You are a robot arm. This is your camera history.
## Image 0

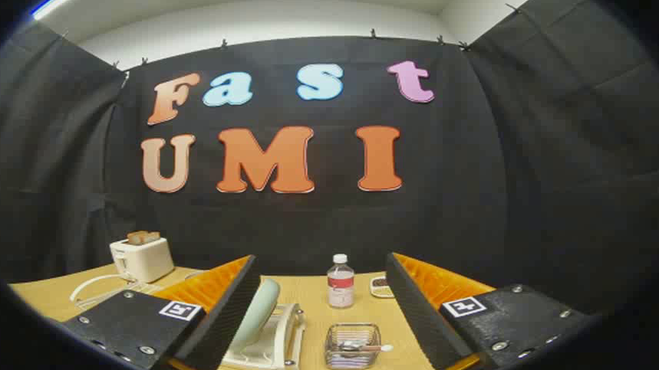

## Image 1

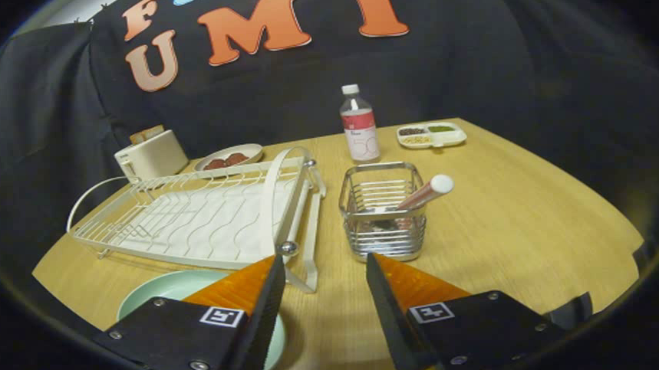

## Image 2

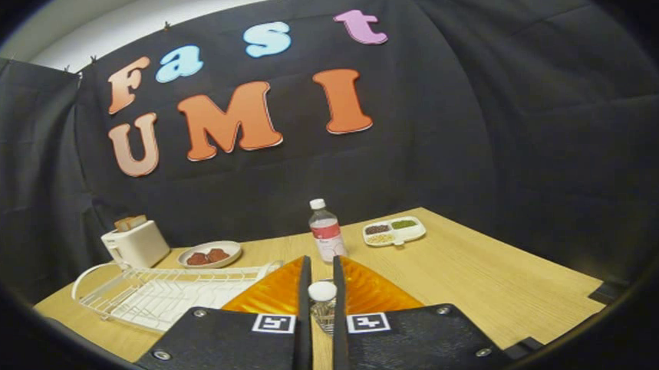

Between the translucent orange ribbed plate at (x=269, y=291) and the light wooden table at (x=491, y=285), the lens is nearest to the translucent orange ribbed plate.
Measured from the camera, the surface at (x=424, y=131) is 80 cm away.
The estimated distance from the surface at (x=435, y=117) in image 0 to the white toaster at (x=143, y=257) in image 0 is 111 cm.
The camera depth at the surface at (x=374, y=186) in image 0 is 82 cm.
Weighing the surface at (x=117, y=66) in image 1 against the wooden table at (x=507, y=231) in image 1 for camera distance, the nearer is the wooden table at (x=507, y=231) in image 1.
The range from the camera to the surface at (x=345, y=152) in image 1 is 57 cm.
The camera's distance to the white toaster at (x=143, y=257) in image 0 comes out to 54 cm.
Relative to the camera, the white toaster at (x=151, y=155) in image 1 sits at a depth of 56 cm.
